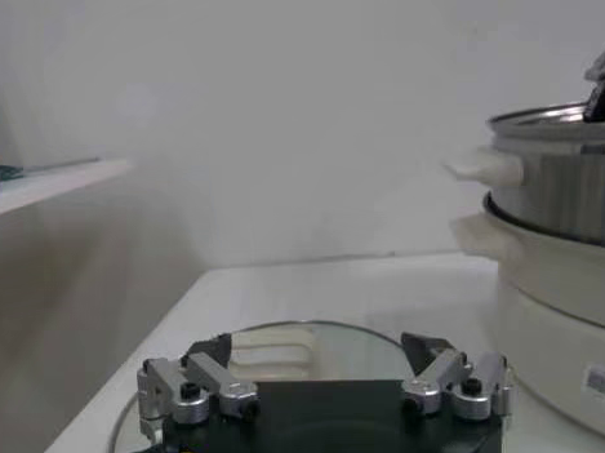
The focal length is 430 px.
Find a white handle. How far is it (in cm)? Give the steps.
Pixel: (490, 167)
Edge pixels: (457, 160), (523, 175)
Size in the image = sqrt((523 - 457)**2 + (175 - 160)**2) = 68 px
Real size ~ 5.1 cm
Distance = focal length * real size / size in the image = 430 * 5.1 / 68 = 32.2 cm
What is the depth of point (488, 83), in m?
0.600
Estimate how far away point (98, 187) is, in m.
0.731
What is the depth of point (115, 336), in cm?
82.2
